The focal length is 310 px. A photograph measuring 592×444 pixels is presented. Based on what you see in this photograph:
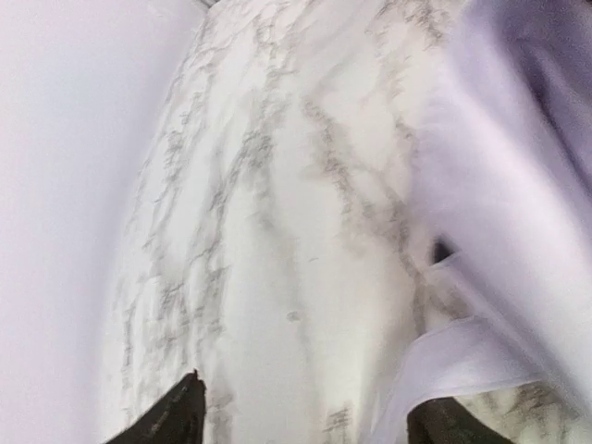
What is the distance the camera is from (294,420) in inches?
5.83

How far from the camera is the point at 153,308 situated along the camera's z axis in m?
0.27

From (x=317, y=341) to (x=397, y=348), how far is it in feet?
0.14

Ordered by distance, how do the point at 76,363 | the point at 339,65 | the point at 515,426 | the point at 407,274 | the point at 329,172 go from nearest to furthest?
the point at 515,426 < the point at 407,274 < the point at 329,172 < the point at 339,65 < the point at 76,363

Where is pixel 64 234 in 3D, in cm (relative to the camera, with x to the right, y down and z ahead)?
(-30.4, 0.8, 32.0)

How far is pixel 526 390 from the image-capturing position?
0.294 feet

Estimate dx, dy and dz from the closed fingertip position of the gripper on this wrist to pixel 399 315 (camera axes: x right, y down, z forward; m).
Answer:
(0.043, -0.013, 0.041)

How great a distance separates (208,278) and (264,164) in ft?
0.31

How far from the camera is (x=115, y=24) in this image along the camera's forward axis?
370 millimetres

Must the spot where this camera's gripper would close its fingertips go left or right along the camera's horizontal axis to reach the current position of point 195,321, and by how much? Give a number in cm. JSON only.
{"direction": "left", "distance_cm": 8.2}

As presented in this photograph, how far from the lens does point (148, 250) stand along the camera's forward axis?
0.31 metres

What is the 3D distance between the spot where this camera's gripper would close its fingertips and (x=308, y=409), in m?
0.07

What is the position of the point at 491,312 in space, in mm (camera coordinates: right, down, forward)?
(77, 34, 108)

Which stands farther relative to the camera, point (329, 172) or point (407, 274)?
point (329, 172)

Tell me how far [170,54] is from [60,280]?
406 mm

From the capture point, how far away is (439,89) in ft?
0.50

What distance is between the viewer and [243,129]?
0.26m

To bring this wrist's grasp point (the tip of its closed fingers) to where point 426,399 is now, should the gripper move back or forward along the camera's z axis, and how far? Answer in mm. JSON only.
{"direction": "back", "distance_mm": 20}

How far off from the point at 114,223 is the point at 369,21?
0.39 metres

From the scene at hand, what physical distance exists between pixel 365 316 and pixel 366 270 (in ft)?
0.07

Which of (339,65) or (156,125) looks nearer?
(339,65)

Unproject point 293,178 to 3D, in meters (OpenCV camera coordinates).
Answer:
(-0.005, -0.033, 0.202)

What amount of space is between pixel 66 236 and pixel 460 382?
0.43 metres

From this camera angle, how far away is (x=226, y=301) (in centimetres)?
20.8

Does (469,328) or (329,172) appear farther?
(329,172)

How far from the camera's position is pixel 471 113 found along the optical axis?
5.44 inches

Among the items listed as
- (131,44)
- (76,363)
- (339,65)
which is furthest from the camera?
(131,44)
